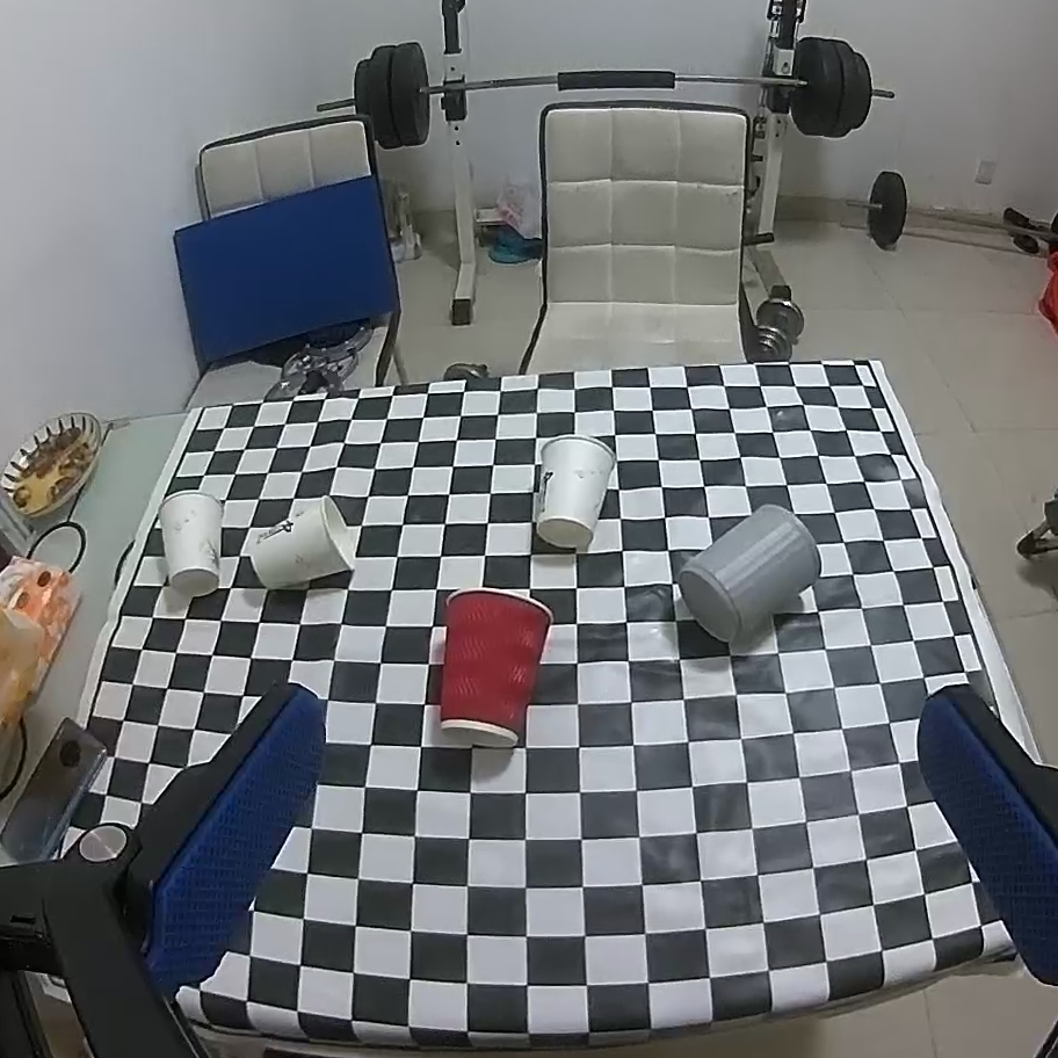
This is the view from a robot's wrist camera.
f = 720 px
Operator: To set a block down between the grey ribbed mug at (763, 564) and the red ribbed paper cup at (493, 631) in the image, which side of the red ribbed paper cup at (493, 631) should it go on, left or right?
A: left B: right
Robot: B
Operator: Which of the red ribbed paper cup at (493, 631) or the white cup at (577, 464) survives longer if the picture is cropped downward from its top?
A: the white cup B: the red ribbed paper cup
Robot: B
Operator: If the frame were rotated by one half-turn, where would the white cup at (577, 464) sit relative to the grey ribbed mug at (763, 564), right or left?
A: left B: right
Robot: B
